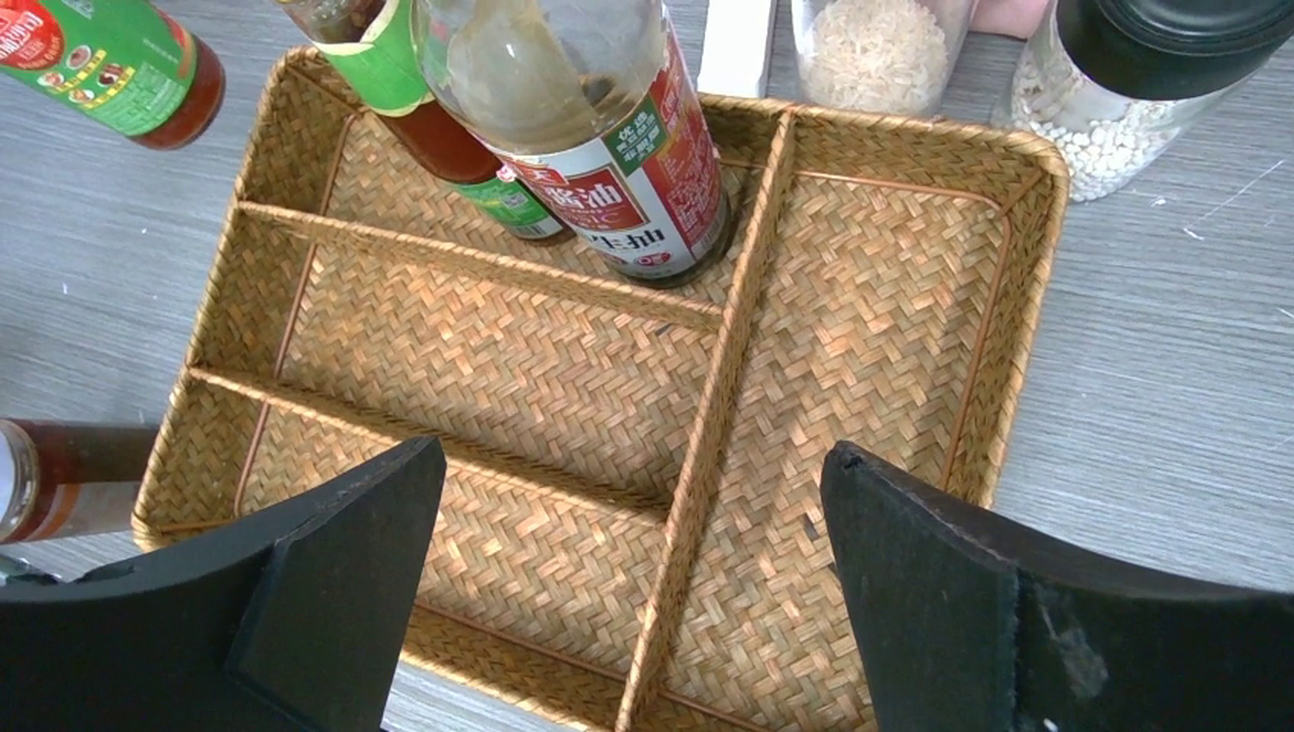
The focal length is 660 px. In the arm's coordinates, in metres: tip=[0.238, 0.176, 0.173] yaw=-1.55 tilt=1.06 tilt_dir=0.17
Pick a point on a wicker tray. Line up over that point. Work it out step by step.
Wicker tray: at (640, 410)
Where the gripper would land: (705, 466)
Offset right in the picture ≈ -0.038 m
Offset up in the picture ≈ 0.028 m
Picture right, in the arm's axes = (cos(yaw), sin(yaw)) = (cos(-1.55), sin(-1.55)) = (0.021, -1.000)
Picture up, in the arm's axes = (-sin(yaw), cos(yaw)) = (1.000, 0.021)
Move = offset right · picture right + offset up · picture up = -0.038 · (0.021, -1.000) + 0.028 · (1.000, 0.021) = (0.027, 0.039) m
Goal = tip + move = (0.238, 0.176) + (0.027, 0.039) = (0.265, 0.215) m
Length of the move = √(0.027² + 0.039²) = 0.047 m
Lined up before moving (within 0.02 m)? 0.047 ≥ 0.02, so no
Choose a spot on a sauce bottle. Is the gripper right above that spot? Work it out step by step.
Sauce bottle: at (446, 153)
Where the gripper would land: (705, 466)
Offset right in the picture ≈ -0.082 m
Offset up in the picture ≈ 0.111 m
Picture right, in the arm's axes = (cos(yaw), sin(yaw)) = (cos(-1.55), sin(-1.55)) = (0.021, -1.000)
Picture up, in the arm's axes = (-sin(yaw), cos(yaw)) = (1.000, 0.021)
Move = offset right · picture right + offset up · picture up = -0.082 · (0.021, -1.000) + 0.111 · (1.000, 0.021) = (0.109, 0.084) m
Goal = tip + move = (0.238, 0.176) + (0.109, 0.084) = (0.347, 0.260) m
Length of the move = √(0.109² + 0.084²) = 0.138 m
Lined up (within 0.02 m)? 0.138 ≥ 0.02, so no
